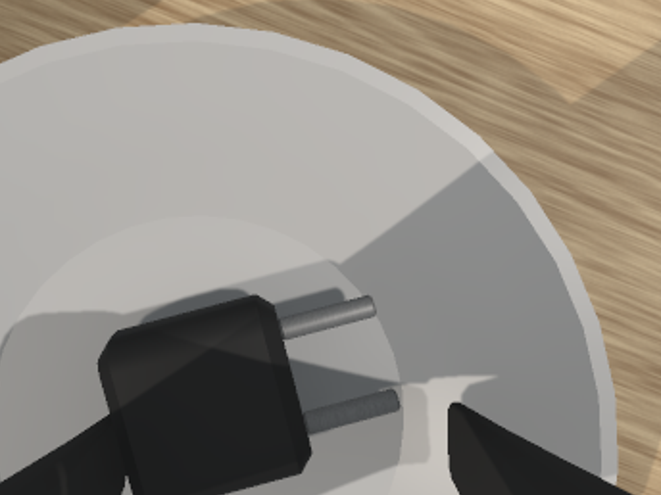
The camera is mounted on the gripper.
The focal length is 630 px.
Input: offset fingertips→the charger at <220, 400>, gripper frame, all three axes
(Unit: cm) Just the number. Use signs: + is right and up and forward.
Output: -1.2, +1.2, -1.1
Input: offset fingertips→the plate at <146, 219>, gripper frame, all three axes
(Unit: cm) Just the number. Count right and up and forward as positive.
Output: -2.8, +4.3, +0.7
Input: offset fingertips→the spot at pixel <417, 33>, gripper frame, all three axes
(Unit: cm) Just the number. Positive means right and up and forward.
Output: +2.8, +8.2, +1.4
